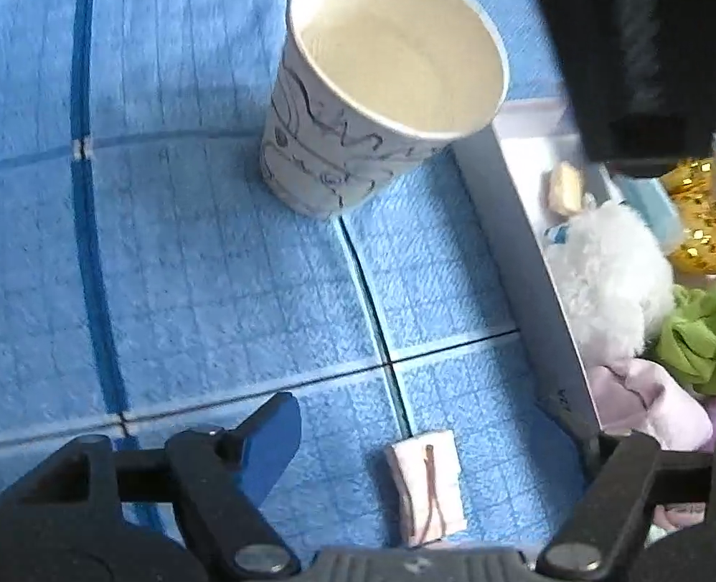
### The white fluffy ball at (608, 277) — depth? (Unit: centimeters) Return JSON.
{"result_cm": 21.9}

### How far into the scene is the paper cup at (382, 84), counting from the camera? (Unit: centimeters) Return JSON.
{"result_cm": 17.9}

### how far away is the small pink folded cloth at (427, 485) from the camera in this shot
(Unit: centimeters) Return JSON.
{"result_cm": 19.5}

### Determine whether the surface at (705, 227) is positioned at a distance of less than 60 centimetres from the camera. Return JSON.
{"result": true}

